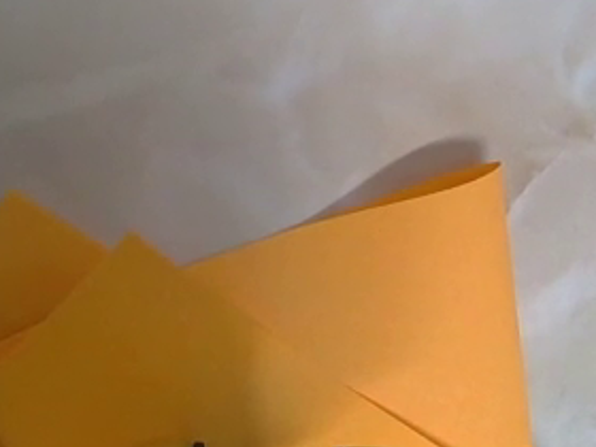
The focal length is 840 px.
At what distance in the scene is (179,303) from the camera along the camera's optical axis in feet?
0.299

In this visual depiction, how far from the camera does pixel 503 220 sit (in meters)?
0.118

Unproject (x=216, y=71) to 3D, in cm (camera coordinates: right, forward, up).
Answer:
(-0.9, 9.0, 1.6)

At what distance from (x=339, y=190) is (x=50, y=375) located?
0.040 meters

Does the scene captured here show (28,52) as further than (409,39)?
No

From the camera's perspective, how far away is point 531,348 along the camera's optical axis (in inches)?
5.10

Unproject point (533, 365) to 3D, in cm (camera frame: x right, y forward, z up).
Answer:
(3.6, 13.1, -2.1)

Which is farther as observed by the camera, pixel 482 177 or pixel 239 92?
pixel 482 177

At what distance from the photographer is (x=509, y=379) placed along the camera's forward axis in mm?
123

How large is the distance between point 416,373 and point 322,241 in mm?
24

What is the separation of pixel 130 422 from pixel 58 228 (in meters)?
0.023

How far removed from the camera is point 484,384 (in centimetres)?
12.0

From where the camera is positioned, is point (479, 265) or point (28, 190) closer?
point (28, 190)

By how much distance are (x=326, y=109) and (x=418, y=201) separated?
0.059ft

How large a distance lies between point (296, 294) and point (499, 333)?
3.5cm

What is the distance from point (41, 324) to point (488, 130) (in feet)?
0.215

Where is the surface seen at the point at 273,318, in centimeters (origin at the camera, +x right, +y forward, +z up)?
(-0.3, 9.9, -1.1)

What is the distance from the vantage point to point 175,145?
8.9 centimetres

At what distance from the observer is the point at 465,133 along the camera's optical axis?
11.3 centimetres

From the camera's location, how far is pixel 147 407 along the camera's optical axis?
0.091 metres

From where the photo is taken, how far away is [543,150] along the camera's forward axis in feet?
0.406
